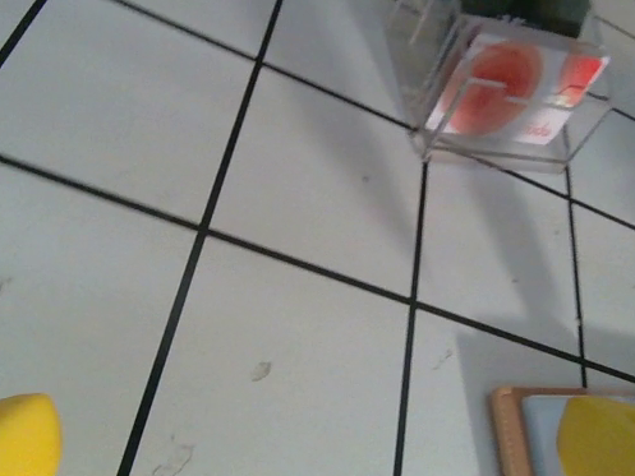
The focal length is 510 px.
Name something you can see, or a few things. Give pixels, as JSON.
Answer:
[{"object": "clear box", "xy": [507, 69]}]

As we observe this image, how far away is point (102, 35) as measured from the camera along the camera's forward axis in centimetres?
22.4

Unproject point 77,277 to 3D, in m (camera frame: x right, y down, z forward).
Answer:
(-0.086, 0.014, 0.178)

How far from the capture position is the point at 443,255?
0.819 ft

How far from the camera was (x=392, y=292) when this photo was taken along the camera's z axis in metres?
0.229

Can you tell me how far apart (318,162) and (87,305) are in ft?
0.399

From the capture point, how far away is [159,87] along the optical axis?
22.4cm

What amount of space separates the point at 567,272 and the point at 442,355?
10.3 centimetres

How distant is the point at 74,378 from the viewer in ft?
0.543

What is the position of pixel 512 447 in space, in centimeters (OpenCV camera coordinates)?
(8.3, 8.9, 21.5)

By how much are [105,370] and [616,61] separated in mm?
421

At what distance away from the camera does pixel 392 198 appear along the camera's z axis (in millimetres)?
252

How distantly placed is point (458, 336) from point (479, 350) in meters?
0.013

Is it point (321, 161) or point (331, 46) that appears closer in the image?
point (321, 161)

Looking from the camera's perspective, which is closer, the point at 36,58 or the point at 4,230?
the point at 4,230

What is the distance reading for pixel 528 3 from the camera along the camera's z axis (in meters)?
0.271

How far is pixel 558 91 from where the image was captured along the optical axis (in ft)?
0.904

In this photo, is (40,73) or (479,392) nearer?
(40,73)
